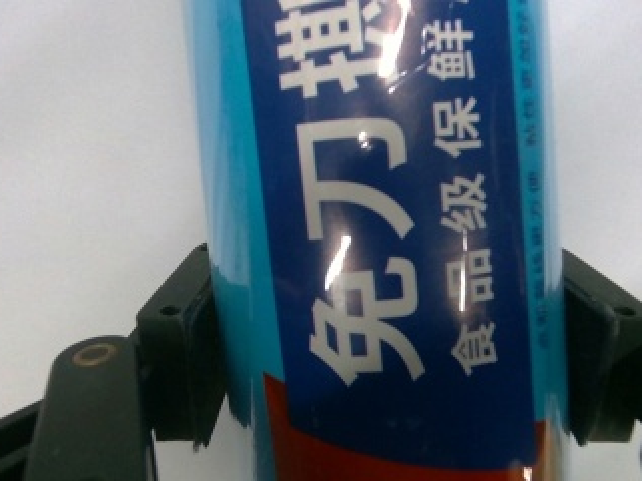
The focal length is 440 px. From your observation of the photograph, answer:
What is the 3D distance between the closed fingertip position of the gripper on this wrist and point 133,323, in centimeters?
6.5

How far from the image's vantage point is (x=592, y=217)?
0.116 metres

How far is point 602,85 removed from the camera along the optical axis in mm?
113

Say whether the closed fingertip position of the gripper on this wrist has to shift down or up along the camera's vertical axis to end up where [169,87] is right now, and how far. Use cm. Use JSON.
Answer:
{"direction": "up", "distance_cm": 4.7}

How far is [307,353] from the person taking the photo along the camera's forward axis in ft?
0.156

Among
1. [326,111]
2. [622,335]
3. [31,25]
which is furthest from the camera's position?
[31,25]

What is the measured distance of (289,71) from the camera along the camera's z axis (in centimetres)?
4.4

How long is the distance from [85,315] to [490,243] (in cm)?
11.1

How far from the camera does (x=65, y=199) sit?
11.4cm

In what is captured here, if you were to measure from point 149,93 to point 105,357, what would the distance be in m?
0.073

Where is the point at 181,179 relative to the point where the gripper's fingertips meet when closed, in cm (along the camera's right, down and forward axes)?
(-4.9, -2.3, 0.1)

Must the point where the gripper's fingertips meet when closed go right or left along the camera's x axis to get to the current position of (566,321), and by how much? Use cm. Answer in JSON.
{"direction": "right", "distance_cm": 3.1}

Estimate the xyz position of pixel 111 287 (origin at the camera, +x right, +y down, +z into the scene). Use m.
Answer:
(-0.056, 0.013, 0.117)

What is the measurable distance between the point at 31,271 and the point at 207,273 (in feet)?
0.215

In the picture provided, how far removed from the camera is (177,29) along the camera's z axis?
11.0 cm

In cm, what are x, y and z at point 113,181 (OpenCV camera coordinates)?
(-5.4, -1.5, 11.4)

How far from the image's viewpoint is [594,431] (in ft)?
0.233

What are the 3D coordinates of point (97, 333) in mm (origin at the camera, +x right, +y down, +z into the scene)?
(-60, 25, 119)

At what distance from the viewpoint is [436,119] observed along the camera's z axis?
4.3 cm

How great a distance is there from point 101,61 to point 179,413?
0.089 metres

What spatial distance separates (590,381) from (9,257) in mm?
136

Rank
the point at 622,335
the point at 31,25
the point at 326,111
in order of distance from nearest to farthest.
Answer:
the point at 326,111 → the point at 622,335 → the point at 31,25

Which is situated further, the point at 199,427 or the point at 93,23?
the point at 93,23

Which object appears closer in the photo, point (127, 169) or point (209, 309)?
point (209, 309)

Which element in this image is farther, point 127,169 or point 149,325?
point 127,169

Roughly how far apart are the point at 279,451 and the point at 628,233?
0.114 meters

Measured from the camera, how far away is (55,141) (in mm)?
113
